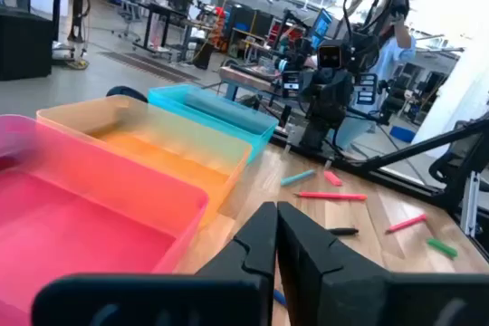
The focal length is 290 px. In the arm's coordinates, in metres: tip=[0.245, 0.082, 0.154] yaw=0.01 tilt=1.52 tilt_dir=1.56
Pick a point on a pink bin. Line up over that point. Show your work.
Pink bin: pixel (71, 211)
Going straight down, the gripper lands: below the picture
Error right in the picture ≈ -0.168 m
Error up in the picture ≈ 0.182 m
Picture right, in the arm's axes = (cos(yaw), sin(yaw)) = (cos(0.01), sin(0.01)) = (1.000, 0.010)
Picture up, in the arm's axes = (-sin(yaw), cos(yaw)) = (-0.010, 1.000)
Move = error right × picture right + error up × picture up = -0.168 × (1.000, 0.010) + 0.182 × (-0.010, 1.000) = (-0.170, 0.180) m
New position = tip + move = (0.245, 0.082) + (-0.170, 0.180) = (0.075, 0.262) m
Distance to move = √((-0.170)² + 0.180²) = 0.248 m
Lined up before the move (within 0.02 m)? 0.248 ≥ 0.02, so no
